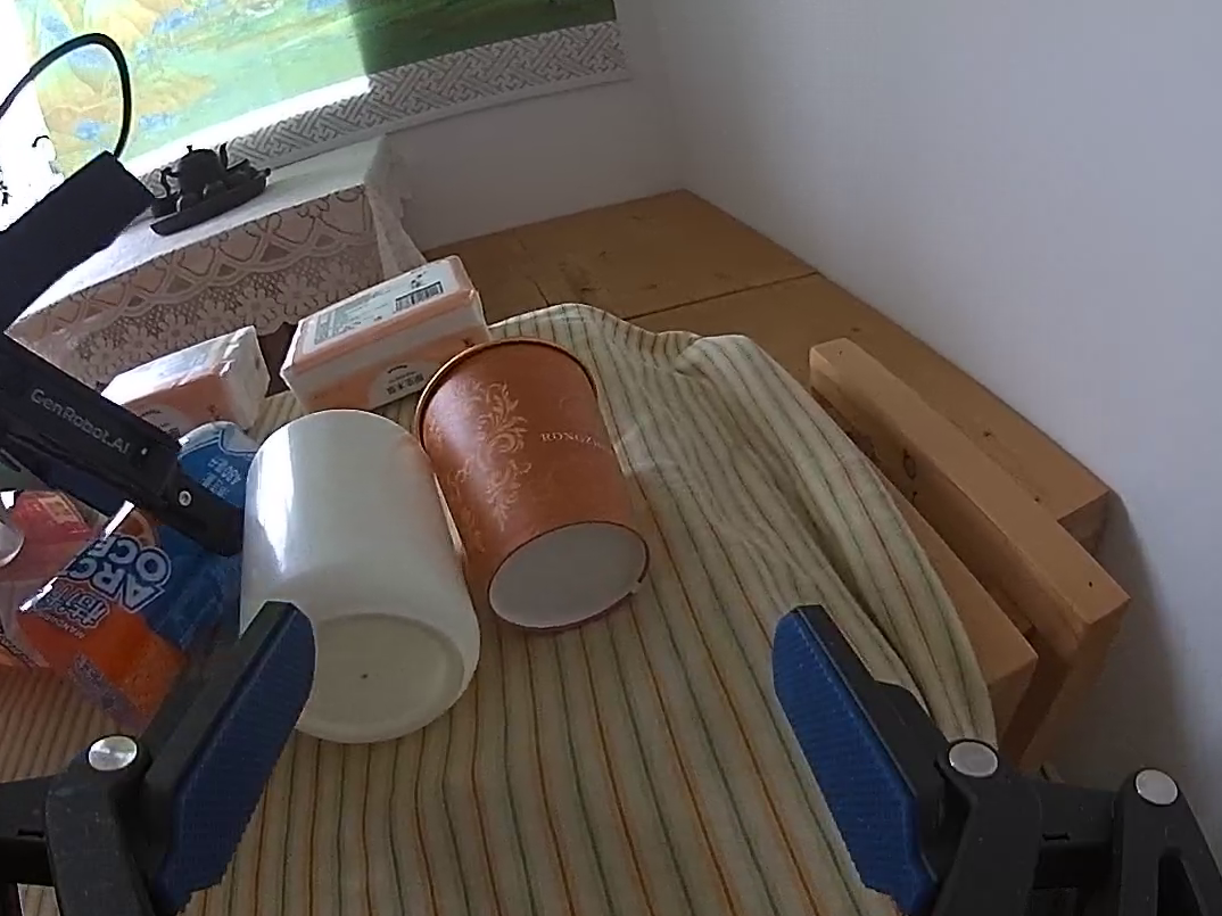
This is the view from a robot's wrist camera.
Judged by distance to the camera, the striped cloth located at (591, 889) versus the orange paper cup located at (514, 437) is closer.
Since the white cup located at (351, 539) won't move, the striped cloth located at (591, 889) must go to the left in the image to meet it.
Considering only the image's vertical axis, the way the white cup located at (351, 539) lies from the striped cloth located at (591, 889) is up.
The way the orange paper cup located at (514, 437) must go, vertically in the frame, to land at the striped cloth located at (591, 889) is down.
